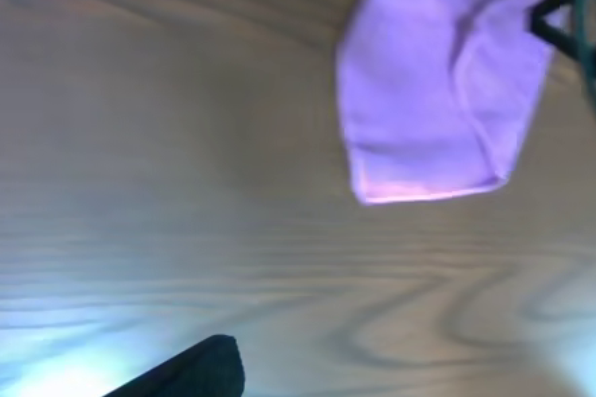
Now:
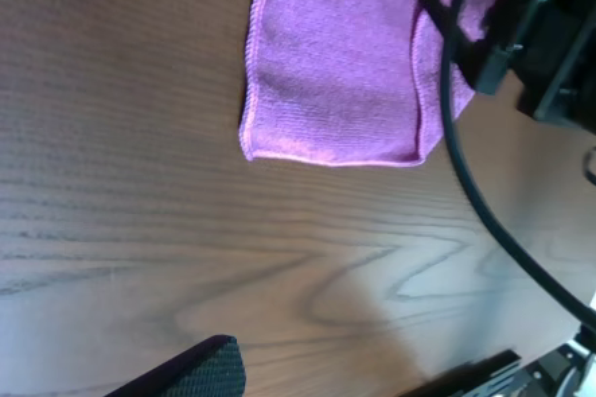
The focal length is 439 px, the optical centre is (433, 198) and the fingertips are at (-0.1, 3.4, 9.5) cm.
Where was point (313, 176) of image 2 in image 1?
[419, 211]
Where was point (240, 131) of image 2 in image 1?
[352, 185]
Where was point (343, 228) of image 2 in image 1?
[459, 251]
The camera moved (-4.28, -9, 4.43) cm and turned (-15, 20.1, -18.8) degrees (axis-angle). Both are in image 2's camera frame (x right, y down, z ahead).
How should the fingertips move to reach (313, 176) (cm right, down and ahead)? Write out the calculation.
In image 1: (419, 211)
Lens distortion: small
Without the rotation = (419, 211) rotated by (15, -20.1, 18.8) degrees = (272, 58)
Shift in y = 58 - 176 = -118 px
Pixels from centre = 58 - 198 = -140 px
Depth = (focal length * move down - pixels from centre * move ahead) / shift = (439 * (-9) - (-140) * 4.43) / (-118) = (-3951 - (-620.2)) / (-118) = -3330.8 / (-118) = 28.2 cm
Right of the camera = (x - centre x) * depth / focal length = (313 - 433) * 28.2 / 439 = -7.7 cm
Down from the camera = (y - centre y) * depth / focal length = (176 - 198) * 28.2 / 439 = -1.4 cm
Offset = (right, down, depth) - fingertips = (-7.7, -1.4, 28.2) - (-0.1, 3.4, 9.5) = (-7.6, -4.8, 18.7) cm
If I closed now, would that point be between the fingertips? no
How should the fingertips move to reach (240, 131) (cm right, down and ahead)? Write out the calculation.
In image 1: (352, 185)
Lens distortion: small
Without the rotation = (352, 185) rotated by (15, -20.1, 18.8) degrees = (198, -3)
Shift in y = -3 - 131 = -134 px
Pixels from centre = -3 - 198 = -201 px
Depth = (focal length * move down - pixels from centre * move ahead) / shift = (439 * (-9) - (-201) * 4.43) / (-134) = (-3951 - (-890.43)) / (-134) = -3060.57 / (-134) = 22.8 cm
Right of the camera = (x - centre x) * depth / focal length = (240 - 433) * 22.8 / 439 = -10.0 cm
Down from the camera = (y - centre y) * depth / focal length = (131 - 198) * 22.8 / 439 = -3.5 cm
Offset = (right, down, depth) - fingertips = (-10.0, -3.5, 22.8) - (-0.1, 3.4, 9.5) = (-9.9, -6.9, 13.3) cm
If I closed now, would that point be between the fingertips? no
